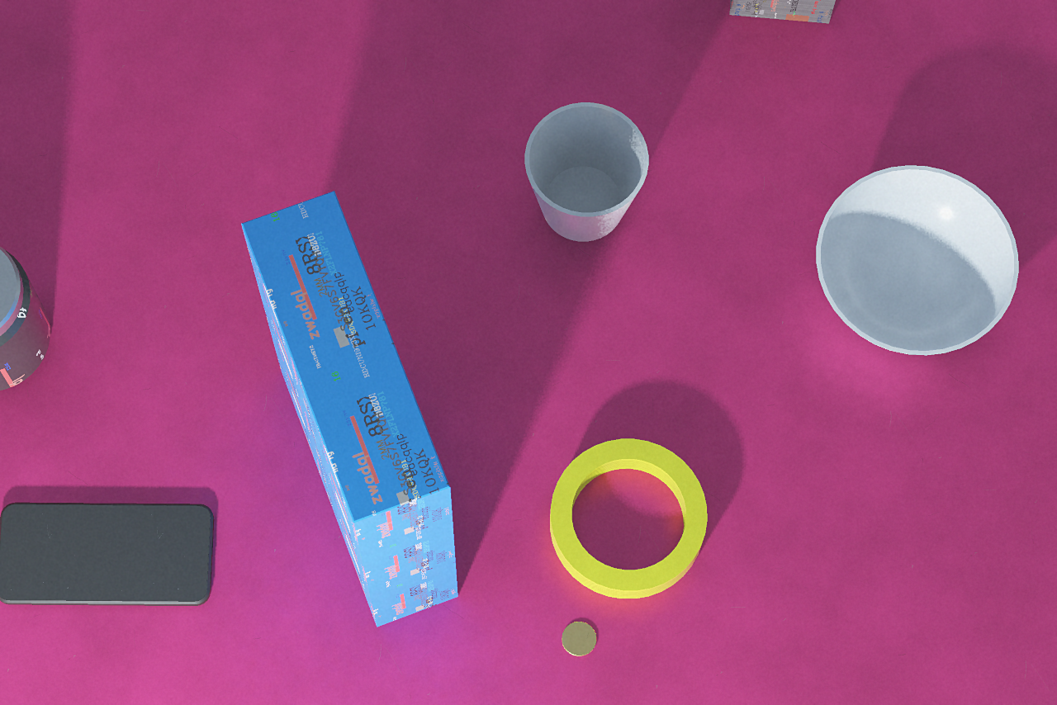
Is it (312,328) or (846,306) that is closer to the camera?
(312,328)

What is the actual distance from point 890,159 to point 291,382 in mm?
473

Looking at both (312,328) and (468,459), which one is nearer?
(312,328)

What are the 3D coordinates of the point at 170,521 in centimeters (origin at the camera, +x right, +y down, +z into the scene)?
(-23.8, 11.2, 162.9)

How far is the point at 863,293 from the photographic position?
66.52 inches

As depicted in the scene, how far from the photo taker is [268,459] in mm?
1652

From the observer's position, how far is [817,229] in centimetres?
170.9

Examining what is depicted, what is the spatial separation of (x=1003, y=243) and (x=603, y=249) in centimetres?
27.4

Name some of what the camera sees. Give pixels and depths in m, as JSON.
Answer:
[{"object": "phone", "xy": [106, 554], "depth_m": 1.621}]

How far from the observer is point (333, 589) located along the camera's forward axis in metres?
1.624

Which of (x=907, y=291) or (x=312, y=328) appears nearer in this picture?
(x=312, y=328)

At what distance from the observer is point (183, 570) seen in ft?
5.310

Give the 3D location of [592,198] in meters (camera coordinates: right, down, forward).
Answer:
(0.045, -0.108, 1.710)

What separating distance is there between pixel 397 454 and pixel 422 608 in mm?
271

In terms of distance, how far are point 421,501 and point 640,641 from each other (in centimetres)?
30.2

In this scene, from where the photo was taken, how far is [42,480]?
1645 millimetres

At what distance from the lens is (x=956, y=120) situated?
68.37 inches

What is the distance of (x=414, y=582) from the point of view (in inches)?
60.60
